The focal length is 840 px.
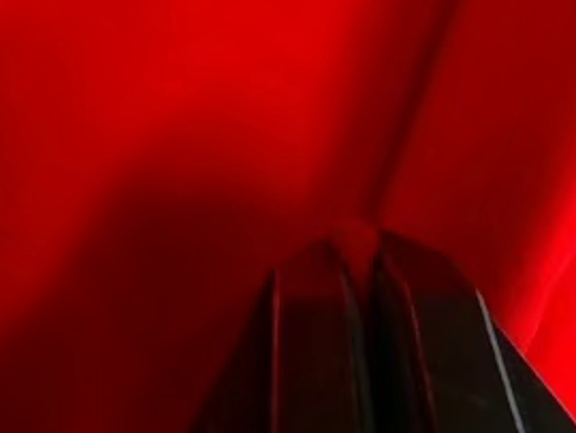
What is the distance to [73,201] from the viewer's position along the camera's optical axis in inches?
3.52

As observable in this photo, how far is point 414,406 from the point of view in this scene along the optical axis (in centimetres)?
6.4

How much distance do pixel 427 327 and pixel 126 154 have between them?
4.1 cm

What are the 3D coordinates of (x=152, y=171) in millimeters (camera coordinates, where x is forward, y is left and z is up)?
(96, 15, 5)

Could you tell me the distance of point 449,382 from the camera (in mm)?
65

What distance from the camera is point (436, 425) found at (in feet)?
0.204

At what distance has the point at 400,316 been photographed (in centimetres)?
7.3

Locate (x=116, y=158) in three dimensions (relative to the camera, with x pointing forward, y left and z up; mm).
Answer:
(93, 19, 6)

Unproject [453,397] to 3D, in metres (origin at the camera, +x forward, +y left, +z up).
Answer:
(0.064, -0.013, -0.014)

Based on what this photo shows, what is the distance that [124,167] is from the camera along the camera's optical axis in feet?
0.307

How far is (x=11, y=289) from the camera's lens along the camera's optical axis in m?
0.083

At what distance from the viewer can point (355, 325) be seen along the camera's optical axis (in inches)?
2.88

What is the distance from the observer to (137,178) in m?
0.094
